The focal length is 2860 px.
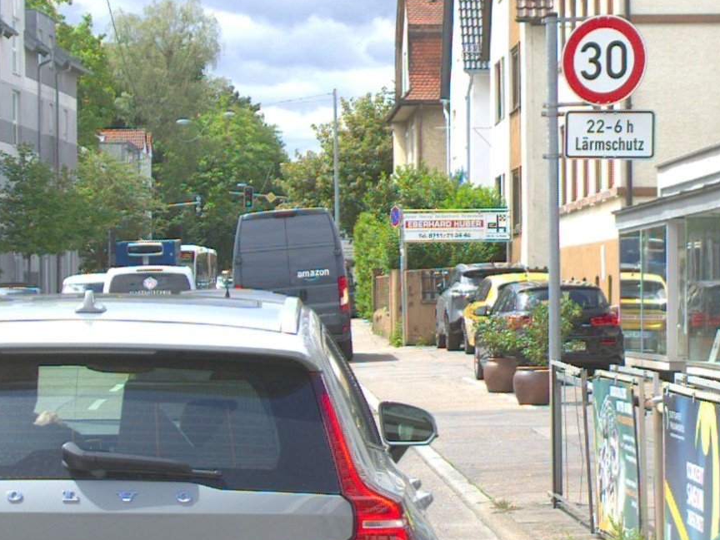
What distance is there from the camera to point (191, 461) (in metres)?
7.95

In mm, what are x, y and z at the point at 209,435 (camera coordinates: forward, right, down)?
(8099, -428, 467)

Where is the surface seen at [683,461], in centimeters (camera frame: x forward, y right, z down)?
(1359, 154, 90)

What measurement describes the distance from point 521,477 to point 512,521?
3616 millimetres

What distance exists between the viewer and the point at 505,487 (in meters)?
20.9

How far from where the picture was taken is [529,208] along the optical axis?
64.4 meters

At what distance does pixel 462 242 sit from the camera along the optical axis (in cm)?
6549

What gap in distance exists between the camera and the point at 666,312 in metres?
40.3

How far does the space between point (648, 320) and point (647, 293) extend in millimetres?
418

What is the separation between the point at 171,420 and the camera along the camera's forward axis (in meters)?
7.95

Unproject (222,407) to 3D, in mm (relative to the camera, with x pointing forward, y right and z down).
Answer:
(7567, -365, 363)

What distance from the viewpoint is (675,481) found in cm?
1400

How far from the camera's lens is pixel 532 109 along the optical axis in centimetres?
6812

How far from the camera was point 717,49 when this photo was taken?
4808 centimetres
